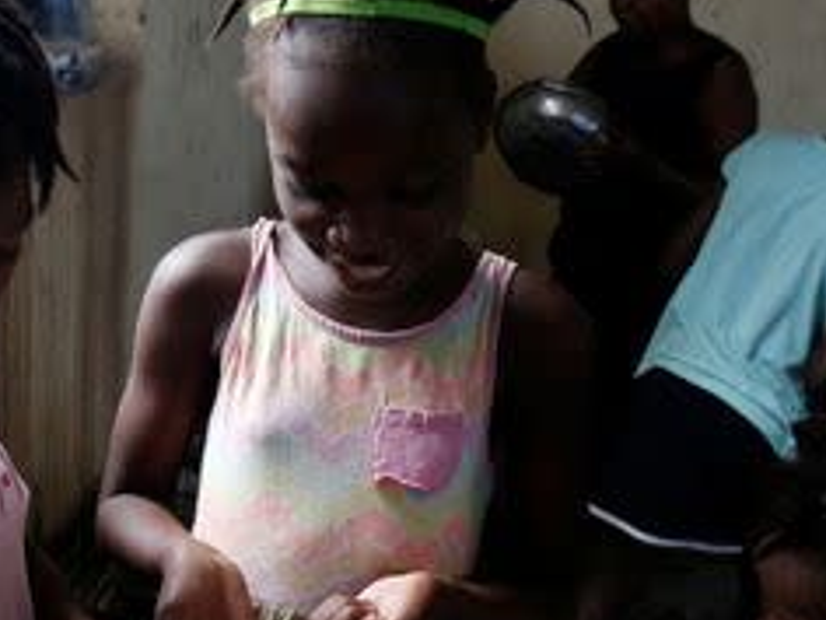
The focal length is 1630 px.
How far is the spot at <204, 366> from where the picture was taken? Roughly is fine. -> 115 cm
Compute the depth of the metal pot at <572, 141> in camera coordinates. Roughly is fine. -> 190 cm
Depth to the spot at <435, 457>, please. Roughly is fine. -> 111 cm
